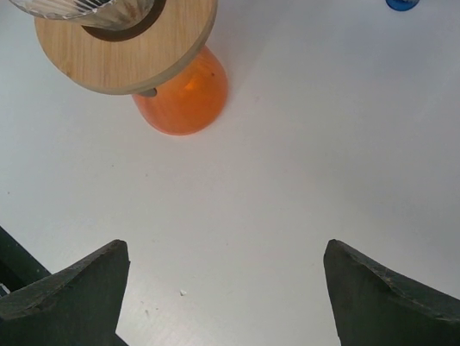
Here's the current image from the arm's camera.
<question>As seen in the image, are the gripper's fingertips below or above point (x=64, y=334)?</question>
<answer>Above.</answer>
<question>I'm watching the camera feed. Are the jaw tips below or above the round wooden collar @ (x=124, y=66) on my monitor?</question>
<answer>Below.</answer>
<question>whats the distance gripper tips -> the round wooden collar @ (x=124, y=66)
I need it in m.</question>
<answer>~0.138 m.</answer>
